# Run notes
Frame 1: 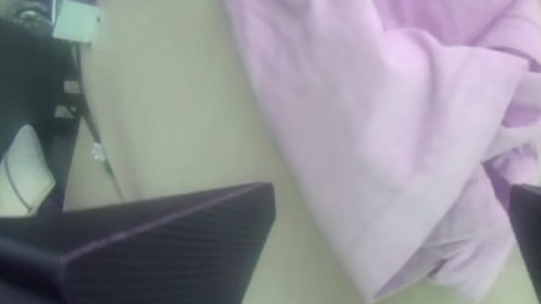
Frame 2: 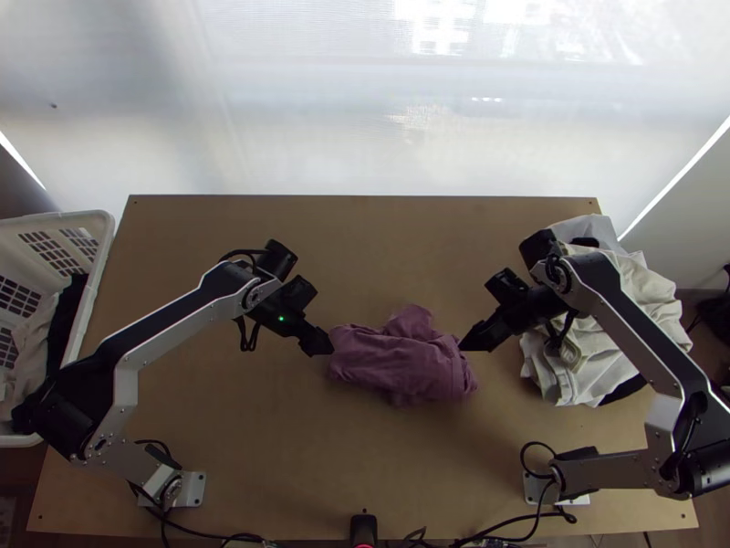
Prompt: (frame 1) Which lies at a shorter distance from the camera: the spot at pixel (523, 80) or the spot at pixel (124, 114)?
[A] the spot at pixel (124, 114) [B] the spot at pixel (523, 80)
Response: B

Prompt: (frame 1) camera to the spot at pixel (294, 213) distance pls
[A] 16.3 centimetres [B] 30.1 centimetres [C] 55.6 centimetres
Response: B

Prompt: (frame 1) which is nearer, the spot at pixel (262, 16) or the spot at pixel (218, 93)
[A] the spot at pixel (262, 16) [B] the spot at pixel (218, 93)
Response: A

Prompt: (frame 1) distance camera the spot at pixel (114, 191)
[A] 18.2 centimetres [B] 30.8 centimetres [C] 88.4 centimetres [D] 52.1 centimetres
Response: D

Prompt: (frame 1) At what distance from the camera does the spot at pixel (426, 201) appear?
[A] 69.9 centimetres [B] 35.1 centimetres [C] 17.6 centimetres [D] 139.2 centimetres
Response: C

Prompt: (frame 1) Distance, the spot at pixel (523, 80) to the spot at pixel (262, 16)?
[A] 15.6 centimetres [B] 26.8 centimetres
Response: A

